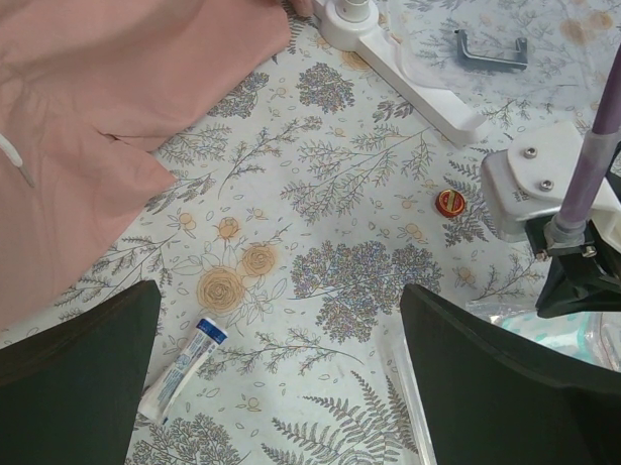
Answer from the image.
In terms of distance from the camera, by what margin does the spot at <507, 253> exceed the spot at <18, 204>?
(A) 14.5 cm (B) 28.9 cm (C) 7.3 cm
A

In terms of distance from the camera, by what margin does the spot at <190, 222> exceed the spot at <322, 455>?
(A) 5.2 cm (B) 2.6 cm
A

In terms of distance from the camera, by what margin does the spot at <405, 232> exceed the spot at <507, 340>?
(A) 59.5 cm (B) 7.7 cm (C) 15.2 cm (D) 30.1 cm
D

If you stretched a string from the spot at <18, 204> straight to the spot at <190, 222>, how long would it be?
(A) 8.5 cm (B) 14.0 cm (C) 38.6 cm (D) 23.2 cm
B

